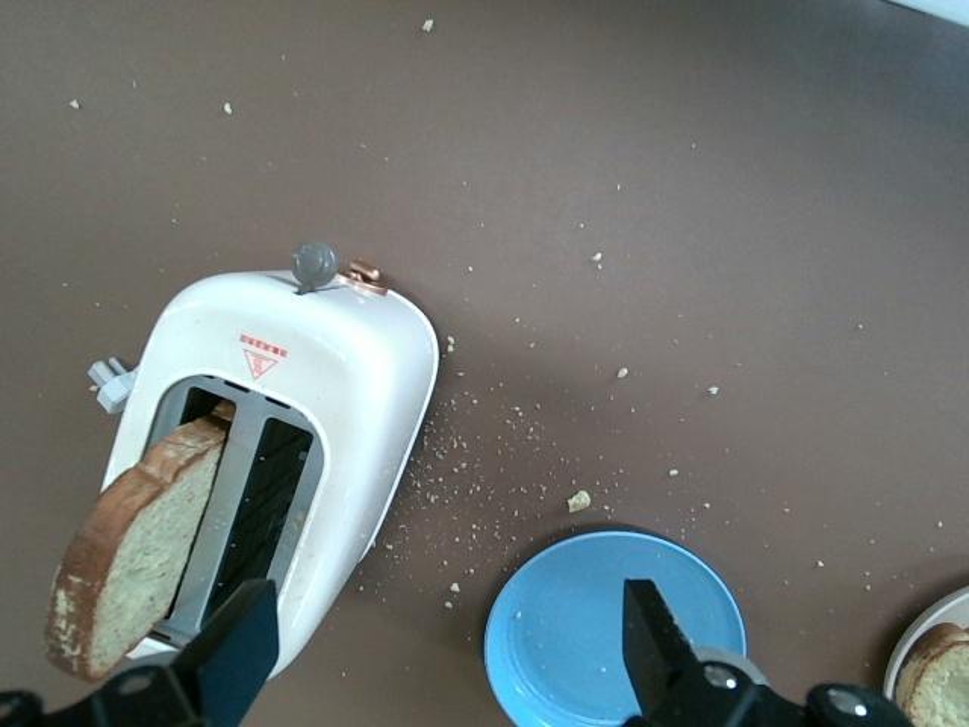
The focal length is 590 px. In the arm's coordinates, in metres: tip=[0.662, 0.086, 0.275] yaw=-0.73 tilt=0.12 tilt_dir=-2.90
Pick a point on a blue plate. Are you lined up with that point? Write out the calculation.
Blue plate: pixel (553, 636)
Going straight down, the gripper lands at: (500, 383)
Offset right in the image ≈ 0.040 m
Offset up in the image ≈ -0.205 m
Image right, in the arm's axes = (cos(yaw), sin(yaw)) = (cos(-0.73), sin(-0.73)) = (0.745, -0.667)
Image up, in the arm's axes = (-sin(yaw), cos(yaw)) = (0.667, 0.745)
Move = offset right × image right + offset up × image up = 0.040 × (0.745, -0.667) + (-0.205) × (0.667, 0.745) = (-0.107, -0.179) m
New position = tip + move = (0.662, 0.086) + (-0.107, -0.179) = (0.555, -0.093) m
Length of the move = √((-0.107)² + (-0.179)²) = 0.209 m
Lined up (within 0.02 m)? 0.209 ≥ 0.02, so no
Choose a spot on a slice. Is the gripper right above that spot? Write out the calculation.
Slice: pixel (118, 574)
Going straight down, the gripper lands at: (500, 383)
Offset right in the image ≈ -0.149 m
Offset up in the image ≈ -0.035 m
Image right, in the arm's axes = (cos(yaw), sin(yaw)) = (cos(-0.73), sin(-0.73)) = (0.745, -0.667)
Image up, in the arm's axes = (-sin(yaw), cos(yaw)) = (0.667, 0.745)
Move = offset right × image right + offset up × image up = -0.149 × (0.745, -0.667) + (-0.035) × (0.667, 0.745) = (-0.134, 0.073) m
New position = tip + move = (0.662, 0.086) + (-0.134, 0.073) = (0.528, 0.159) m
Length of the move = √((-0.134)² + 0.073²) = 0.153 m
Lined up (within 0.02 m)? 0.153 ≥ 0.02, so no
